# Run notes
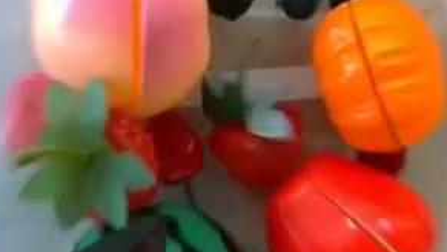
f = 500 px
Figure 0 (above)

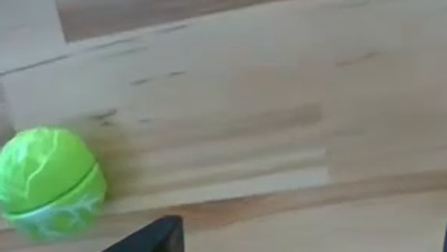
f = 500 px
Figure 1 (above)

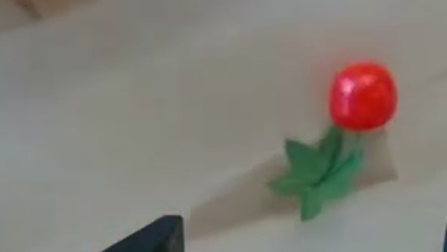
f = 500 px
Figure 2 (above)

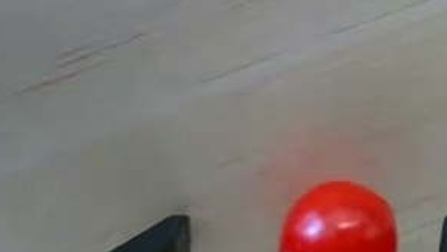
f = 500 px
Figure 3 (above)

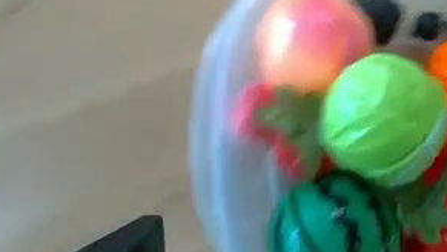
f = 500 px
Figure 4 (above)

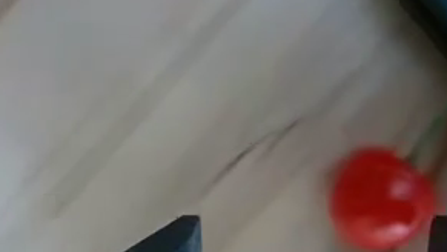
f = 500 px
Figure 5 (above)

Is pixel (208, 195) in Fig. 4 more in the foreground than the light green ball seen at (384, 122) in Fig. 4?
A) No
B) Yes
A
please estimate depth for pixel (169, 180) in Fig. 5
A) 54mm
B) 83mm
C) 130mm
C
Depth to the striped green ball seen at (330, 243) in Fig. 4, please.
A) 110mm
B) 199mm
B
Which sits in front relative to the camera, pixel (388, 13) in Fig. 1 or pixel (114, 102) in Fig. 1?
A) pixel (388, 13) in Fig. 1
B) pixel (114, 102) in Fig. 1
A
